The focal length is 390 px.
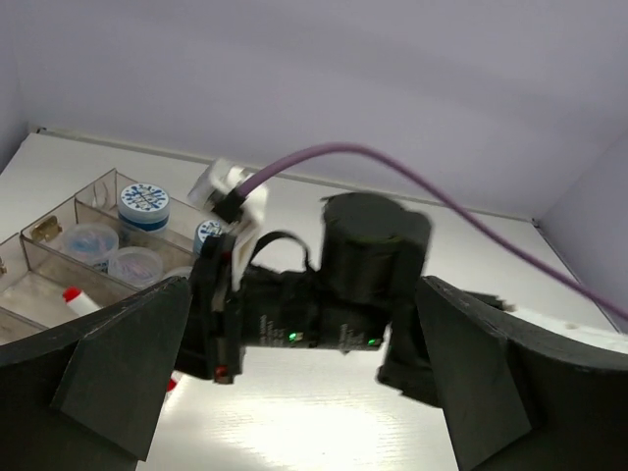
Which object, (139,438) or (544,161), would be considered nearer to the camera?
(139,438)

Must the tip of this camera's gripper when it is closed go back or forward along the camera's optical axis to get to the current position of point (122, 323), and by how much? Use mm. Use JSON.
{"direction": "back", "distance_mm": 48}

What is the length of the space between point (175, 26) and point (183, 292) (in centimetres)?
59.2

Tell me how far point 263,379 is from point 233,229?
0.893 feet

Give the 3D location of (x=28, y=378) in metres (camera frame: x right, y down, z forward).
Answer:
(-0.053, 0.025, 0.070)

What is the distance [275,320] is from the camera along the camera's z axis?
273 millimetres

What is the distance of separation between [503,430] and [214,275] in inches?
8.00

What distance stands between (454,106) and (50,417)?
81.6 cm

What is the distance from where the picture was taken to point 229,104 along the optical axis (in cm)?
68.8

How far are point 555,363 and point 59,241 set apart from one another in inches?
19.87

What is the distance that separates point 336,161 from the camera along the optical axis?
2.652 feet

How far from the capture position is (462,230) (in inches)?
33.55

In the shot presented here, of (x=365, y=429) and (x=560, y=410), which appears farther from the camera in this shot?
(x=365, y=429)

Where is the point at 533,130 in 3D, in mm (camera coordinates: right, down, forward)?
(470, -241, 826)

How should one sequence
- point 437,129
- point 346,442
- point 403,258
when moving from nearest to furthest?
point 403,258 → point 346,442 → point 437,129

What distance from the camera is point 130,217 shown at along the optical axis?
0.49 m

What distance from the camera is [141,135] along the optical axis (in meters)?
0.70

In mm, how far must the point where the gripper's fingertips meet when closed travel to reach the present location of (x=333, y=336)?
142

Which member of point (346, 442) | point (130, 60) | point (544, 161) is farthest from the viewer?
point (544, 161)

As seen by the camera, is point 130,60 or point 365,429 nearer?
point 365,429

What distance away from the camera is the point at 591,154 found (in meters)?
0.90

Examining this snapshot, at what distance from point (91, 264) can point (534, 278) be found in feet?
2.66

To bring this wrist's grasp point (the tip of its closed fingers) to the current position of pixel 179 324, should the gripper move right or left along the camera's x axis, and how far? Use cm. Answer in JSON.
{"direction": "left", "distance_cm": 4.5}

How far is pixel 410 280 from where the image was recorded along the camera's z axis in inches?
9.67

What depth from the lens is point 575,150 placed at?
884mm

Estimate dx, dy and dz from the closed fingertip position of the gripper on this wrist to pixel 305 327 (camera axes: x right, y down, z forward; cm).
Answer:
(-0.2, 4.6, 12.6)

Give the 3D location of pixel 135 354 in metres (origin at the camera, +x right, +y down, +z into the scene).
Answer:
(-0.052, 0.032, 0.109)
